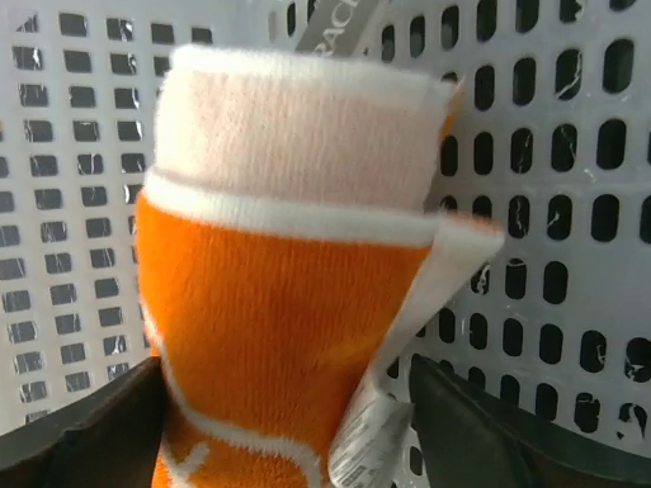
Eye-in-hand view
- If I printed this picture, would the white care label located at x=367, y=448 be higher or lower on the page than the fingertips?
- lower
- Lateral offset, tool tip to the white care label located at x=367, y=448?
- 1.9 centimetres to the right
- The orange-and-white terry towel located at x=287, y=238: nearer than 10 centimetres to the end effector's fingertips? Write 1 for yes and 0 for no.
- 1
